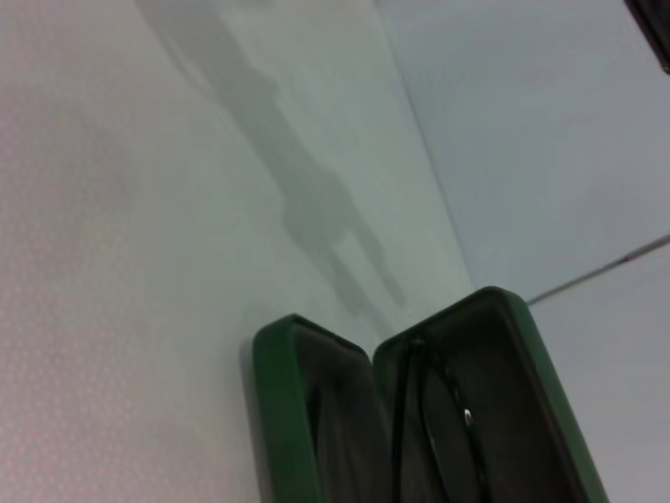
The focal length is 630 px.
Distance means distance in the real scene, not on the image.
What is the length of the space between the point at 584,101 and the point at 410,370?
310 millimetres

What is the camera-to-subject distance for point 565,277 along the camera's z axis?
437mm

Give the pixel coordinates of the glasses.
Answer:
[434,419]

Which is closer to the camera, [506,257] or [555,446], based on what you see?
[555,446]

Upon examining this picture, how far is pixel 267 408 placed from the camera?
199 millimetres

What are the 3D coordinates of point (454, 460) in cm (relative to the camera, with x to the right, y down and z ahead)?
(3.8, 6.9, 21.3)

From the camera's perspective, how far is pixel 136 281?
18.1 centimetres

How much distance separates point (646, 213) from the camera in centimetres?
41.7

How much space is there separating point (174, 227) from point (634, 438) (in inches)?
12.56

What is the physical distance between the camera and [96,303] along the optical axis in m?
0.17

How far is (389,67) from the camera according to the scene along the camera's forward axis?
55.5 centimetres

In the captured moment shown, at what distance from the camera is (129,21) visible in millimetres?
239

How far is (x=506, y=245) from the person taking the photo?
1.533 ft

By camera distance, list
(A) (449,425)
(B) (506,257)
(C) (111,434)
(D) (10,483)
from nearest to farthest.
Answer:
1. (D) (10,483)
2. (C) (111,434)
3. (A) (449,425)
4. (B) (506,257)

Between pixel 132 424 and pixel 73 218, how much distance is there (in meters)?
0.06

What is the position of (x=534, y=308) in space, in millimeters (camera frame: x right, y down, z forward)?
(134, 39, 445)

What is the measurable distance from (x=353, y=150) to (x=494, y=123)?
15.9 centimetres

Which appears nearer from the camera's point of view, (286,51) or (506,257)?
(286,51)
